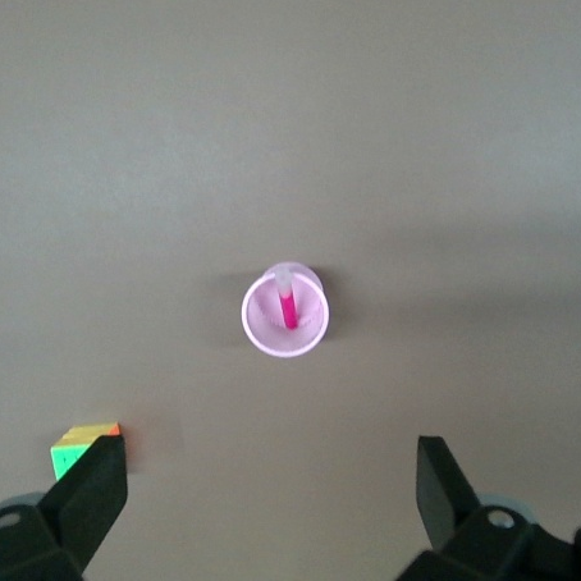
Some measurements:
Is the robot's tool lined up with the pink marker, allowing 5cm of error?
Yes
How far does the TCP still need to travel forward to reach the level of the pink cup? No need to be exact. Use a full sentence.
Along where the gripper points, the separation between its tips and the pink cup is 41cm.
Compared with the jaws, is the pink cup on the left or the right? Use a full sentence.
Relative to my fingers, the pink cup is on my left.
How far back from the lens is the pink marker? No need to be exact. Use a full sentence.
The camera sees the pink marker at a depth of 50cm.
